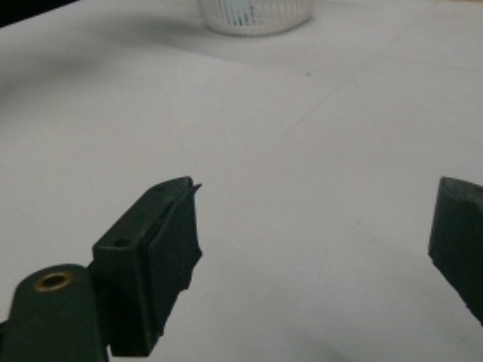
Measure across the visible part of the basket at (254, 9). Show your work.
True size ~ 11.5 cm
Opposite edges: (200, 11), (313, 11)
Size in the image = 313 - 200 = 113 px
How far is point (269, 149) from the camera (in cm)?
23.0
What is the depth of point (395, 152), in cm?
21.4
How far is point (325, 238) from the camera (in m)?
0.17
